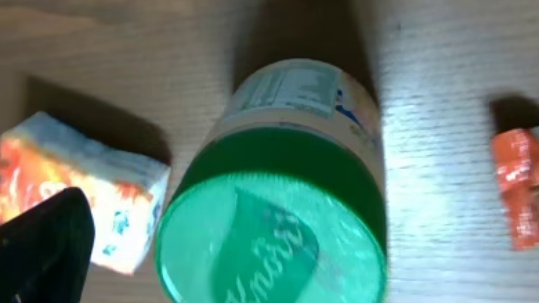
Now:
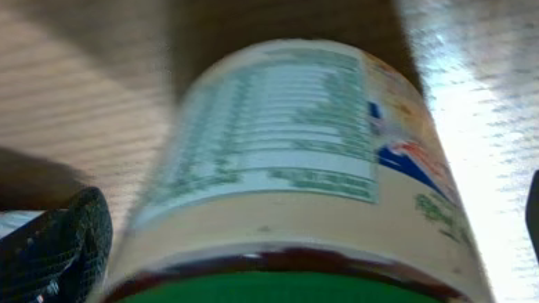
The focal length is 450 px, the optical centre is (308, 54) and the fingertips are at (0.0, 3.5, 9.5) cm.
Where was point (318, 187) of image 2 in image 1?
[306, 113]
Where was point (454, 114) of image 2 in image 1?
[395, 117]
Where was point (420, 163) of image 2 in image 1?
[357, 117]
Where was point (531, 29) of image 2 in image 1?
[439, 70]
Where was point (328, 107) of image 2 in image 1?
[316, 86]
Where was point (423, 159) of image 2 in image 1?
[360, 117]
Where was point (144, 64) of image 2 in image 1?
[219, 66]
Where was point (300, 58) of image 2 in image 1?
[306, 67]
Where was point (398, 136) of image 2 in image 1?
[349, 105]
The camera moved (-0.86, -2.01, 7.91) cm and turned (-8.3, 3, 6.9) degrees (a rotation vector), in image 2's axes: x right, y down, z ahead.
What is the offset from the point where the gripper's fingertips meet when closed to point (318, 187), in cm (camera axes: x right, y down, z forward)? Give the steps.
Match in image 1: (306, 113)
Lens distortion: small
Corrected for the turn = (306, 113) rotated by (8.3, -3, -6.9) degrees = (286, 49)
Shift in y = 49 - 187 = -138 px
Pixels from centre = 49 - 54 = -5 px
Depth = (focal length · move down - pixels from centre · move ahead) / shift = (450 · (-2.01) - (-5) · 7.91) / (-138) = (-904.5 - (-39.55)) / (-138) = -864.95 / (-138) = 6.3 cm
Right of the camera = (x - centre x) · depth / focal length = (318 - 308) · 6.3 / 450 = 0.1 cm
Down from the camera = (y - centre y) · depth / focal length = (187 - 54) · 6.3 / 450 = 1.9 cm
Offset = (right, down, depth) - fingertips = (0.1, 1.9, 6.3) - (0.0, 3.5, 9.5) = (0.1, -1.6, -3.2) cm
Between the fingers? no
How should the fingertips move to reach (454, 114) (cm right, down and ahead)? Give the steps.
Match in image 1: (395, 117)
Lens distortion: small
Corrected for the turn = (395, 117) rotated by (8.3, -3, -6.9) degrees = (373, 42)
Shift in x = 373 - 454 = -81 px
Pixels from centre = 373 - 308 = 65 px
Depth = (focal length · move right - pixels from centre · move ahead) / shift = (450 · (-0.86) - 65 · 7.91) / (-81) = (-387 - 514.15) / (-81) = -901.15 / (-81) = 11.1 cm
Right of the camera = (x - centre x) · depth / focal length = (454 - 308) · 11.1 / 450 = 3.6 cm
Down from the camera = (y - centre y) · depth / focal length = (114 - 54) · 11.1 / 450 = 1.5 cm
Offset = (right, down, depth) - fingertips = (3.6, 1.5, 11.1) - (0.0, 3.5, 9.5) = (3.6, -2.0, 1.6) cm
Between the fingers? no
